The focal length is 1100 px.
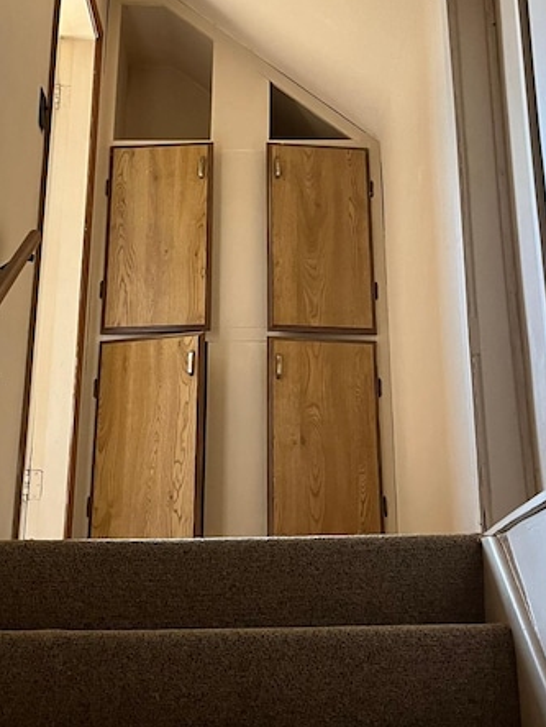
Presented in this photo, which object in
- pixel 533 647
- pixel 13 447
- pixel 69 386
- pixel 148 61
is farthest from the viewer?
pixel 148 61

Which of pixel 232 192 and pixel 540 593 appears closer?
pixel 540 593

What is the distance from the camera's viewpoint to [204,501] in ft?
13.6

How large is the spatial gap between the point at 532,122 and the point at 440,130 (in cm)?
118

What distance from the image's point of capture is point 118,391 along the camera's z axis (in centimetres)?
419

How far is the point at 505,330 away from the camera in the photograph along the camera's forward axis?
115 inches

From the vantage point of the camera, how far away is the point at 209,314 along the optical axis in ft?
14.3

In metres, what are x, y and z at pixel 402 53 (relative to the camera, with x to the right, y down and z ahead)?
(0.47, -1.11, 3.89)

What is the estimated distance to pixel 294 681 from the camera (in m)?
2.06

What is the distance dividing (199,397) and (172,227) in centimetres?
74

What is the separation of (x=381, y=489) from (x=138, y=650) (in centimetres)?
220

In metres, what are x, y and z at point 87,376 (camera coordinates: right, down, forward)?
(-0.71, 0.05, 4.22)

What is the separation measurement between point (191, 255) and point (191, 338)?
37 cm

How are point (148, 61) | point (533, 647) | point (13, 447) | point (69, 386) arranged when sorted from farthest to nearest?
point (148, 61) > point (69, 386) > point (13, 447) > point (533, 647)

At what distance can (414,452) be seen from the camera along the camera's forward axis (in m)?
3.88

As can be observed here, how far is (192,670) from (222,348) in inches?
93.8

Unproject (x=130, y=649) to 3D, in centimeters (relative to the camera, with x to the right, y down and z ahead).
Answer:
(-26, 52, 208)

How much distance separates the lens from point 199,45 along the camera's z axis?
4.84 m

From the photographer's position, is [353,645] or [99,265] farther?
[99,265]

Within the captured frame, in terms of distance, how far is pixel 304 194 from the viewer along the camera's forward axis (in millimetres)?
4557

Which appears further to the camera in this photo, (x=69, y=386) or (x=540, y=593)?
(x=69, y=386)

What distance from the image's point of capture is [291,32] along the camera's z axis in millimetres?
4396

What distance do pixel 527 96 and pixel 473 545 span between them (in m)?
0.98
